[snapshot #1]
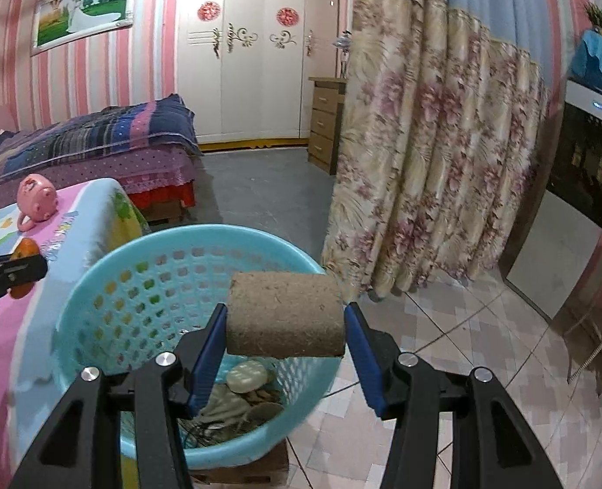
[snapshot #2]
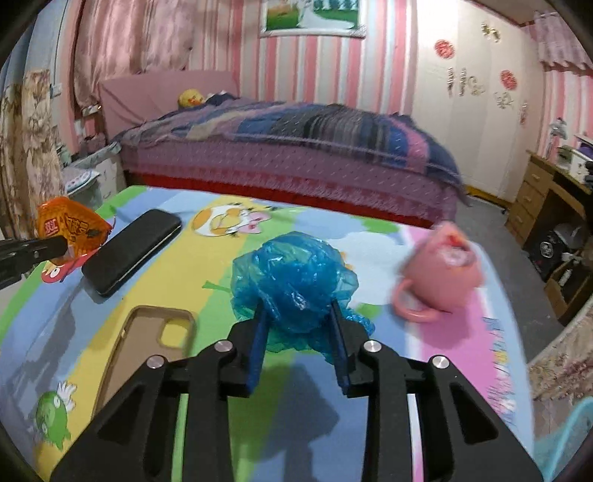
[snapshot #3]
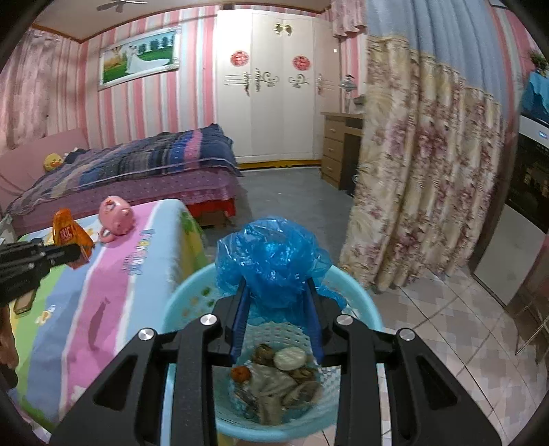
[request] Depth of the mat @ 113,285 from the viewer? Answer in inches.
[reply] 9.9
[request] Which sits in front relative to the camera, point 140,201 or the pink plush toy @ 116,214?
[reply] pink plush toy @ 116,214
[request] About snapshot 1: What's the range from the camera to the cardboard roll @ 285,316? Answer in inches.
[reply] 4.6
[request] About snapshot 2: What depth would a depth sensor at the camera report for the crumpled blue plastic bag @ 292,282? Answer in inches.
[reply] 4.1
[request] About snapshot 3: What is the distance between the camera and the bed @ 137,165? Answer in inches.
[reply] 38.5
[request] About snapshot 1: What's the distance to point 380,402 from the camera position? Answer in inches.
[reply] 2.6
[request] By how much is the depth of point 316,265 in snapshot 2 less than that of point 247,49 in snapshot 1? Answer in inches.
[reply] 72.5
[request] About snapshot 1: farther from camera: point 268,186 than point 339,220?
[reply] yes
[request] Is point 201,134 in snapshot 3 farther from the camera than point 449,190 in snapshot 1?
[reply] yes
